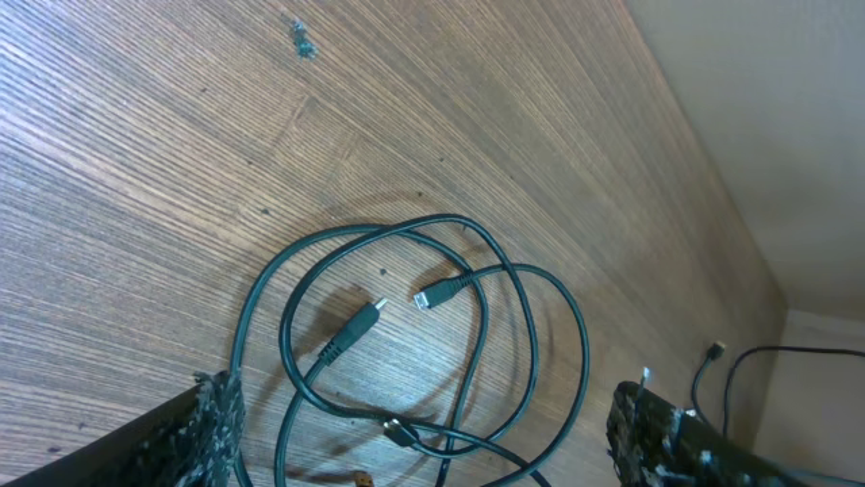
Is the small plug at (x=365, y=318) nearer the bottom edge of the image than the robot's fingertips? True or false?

False

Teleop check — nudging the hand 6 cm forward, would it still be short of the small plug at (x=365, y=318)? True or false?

True

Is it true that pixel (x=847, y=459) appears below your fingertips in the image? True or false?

True

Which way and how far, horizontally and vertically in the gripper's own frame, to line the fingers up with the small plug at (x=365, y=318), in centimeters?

Left 4.1 cm and down 8.7 cm

